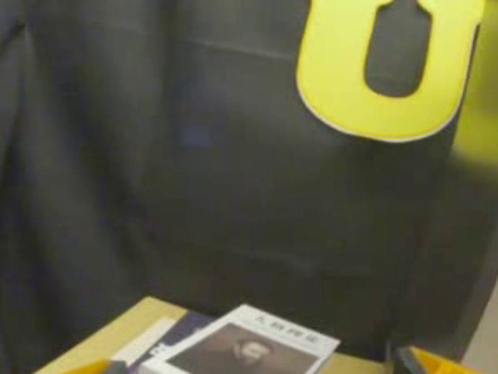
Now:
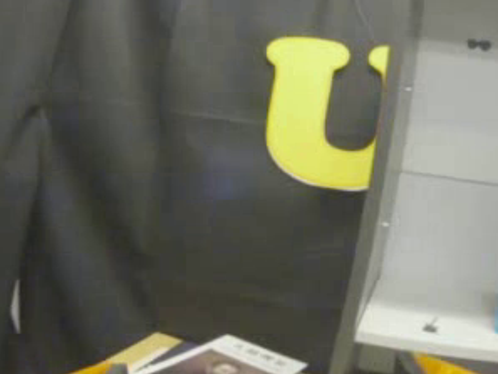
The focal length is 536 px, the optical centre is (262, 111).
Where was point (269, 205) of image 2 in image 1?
[290, 152]
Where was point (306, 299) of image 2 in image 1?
[324, 262]
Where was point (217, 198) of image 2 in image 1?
[228, 141]
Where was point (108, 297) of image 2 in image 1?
[91, 250]
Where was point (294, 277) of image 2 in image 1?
[313, 236]
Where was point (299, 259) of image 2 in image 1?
[321, 215]
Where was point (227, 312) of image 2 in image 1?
[232, 273]
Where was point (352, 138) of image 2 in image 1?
[395, 83]
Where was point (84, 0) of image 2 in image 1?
out of view
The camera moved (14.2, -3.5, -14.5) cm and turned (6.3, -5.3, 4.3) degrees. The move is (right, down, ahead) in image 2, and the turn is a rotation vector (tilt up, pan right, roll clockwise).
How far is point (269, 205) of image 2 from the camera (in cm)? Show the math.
In image 1: (290, 152)
Lens distortion: too large to triangulate
Depth by eye ≈ 113.2 cm
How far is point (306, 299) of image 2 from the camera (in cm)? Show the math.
In image 1: (324, 262)
Lens distortion: too large to triangulate
Depth by eye ≈ 108.6 cm
